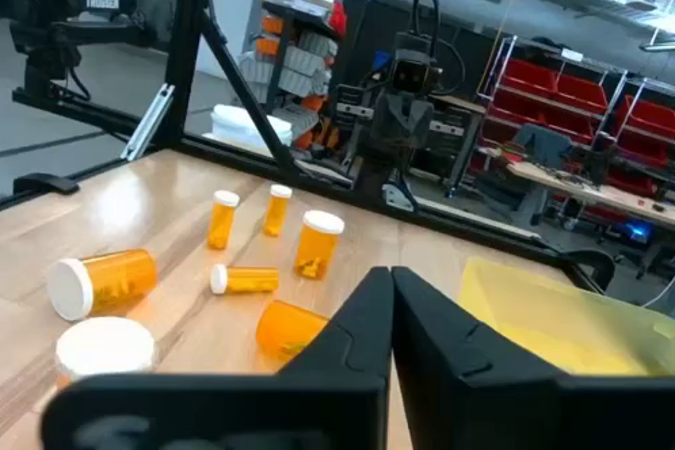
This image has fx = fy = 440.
What distance is the white cap at <320, 220> from the camera at? -> approximately 47.1 cm
Q: lateral offset of the white cap at <320, 220> from the end effector's fingertips. -> left: 3.7 cm
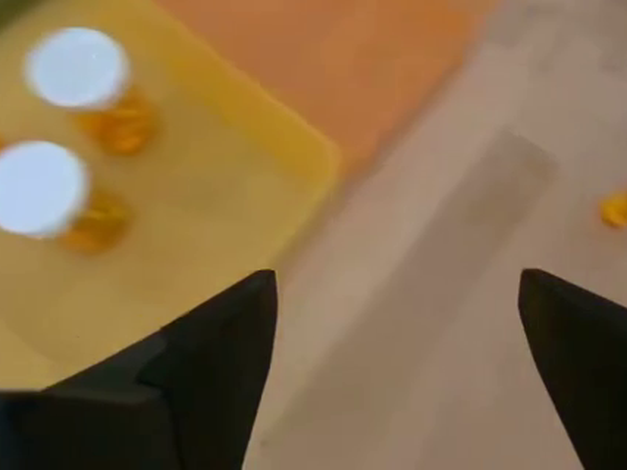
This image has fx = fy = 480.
What distance is the orange tray at <16, 310> from the camera at? -> approximately 26.1 cm
Q: lateral offset of the cap at <33, 182> from the end effector's fingertips. -> left: 16.0 cm
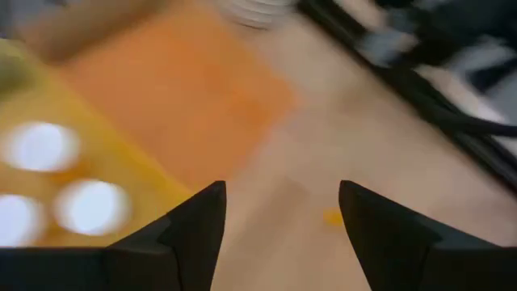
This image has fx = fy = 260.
What distance is the white cap at <40, 149> from the camera at? -> approximately 21.8 cm
Q: lateral offset of the white cap at <40, 149> from the end effector's fingertips. -> left: 19.6 cm
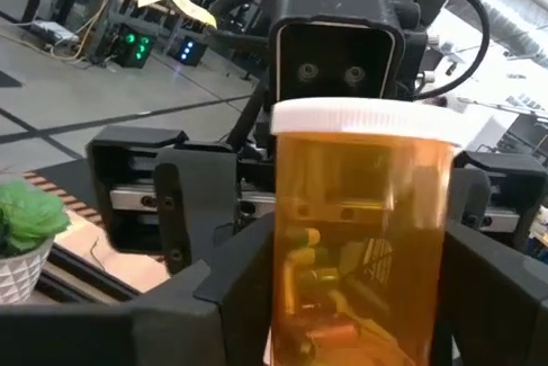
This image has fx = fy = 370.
What distance is the pill bottle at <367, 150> from the camera at? -> approximately 7.7 cm
Q: lateral offset of the white cap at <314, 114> from the end effector's fingertips. -> left: 1.1 cm
